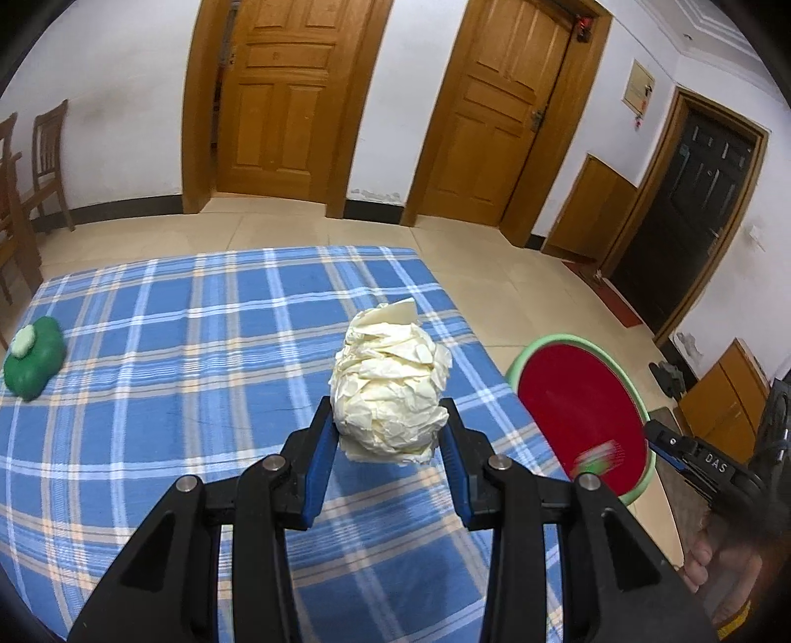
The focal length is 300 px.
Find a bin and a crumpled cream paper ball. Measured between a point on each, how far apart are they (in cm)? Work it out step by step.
Bin: pixel (633, 396), depth ≈ 33.1 cm
Crumpled cream paper ball: pixel (388, 391), depth ≈ 9.4 cm
Difference across the image ≈ 36.1 cm
Depth difference = 33.1 - 9.4 = 23.7 cm
Straight-line distance = √(difference across the image² + depth difference²) = √(36.1² + 23.7²) = 43.2 cm
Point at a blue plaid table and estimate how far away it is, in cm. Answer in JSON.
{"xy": [173, 396], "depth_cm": 18.4}
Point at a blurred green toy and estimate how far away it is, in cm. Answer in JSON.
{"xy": [596, 455], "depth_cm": 36.9}
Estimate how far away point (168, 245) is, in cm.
118.7
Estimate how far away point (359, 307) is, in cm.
30.4
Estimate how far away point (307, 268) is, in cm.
33.4
